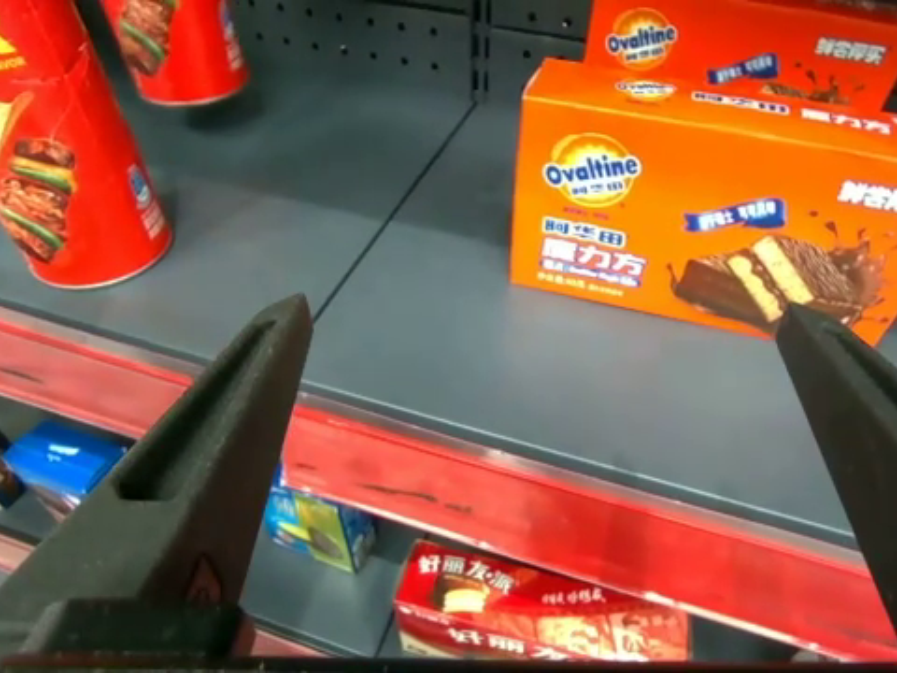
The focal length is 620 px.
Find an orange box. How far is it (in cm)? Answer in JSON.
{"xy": [754, 197], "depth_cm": 24.4}
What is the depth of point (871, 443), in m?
0.09
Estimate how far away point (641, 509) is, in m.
0.23
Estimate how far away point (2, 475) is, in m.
0.63
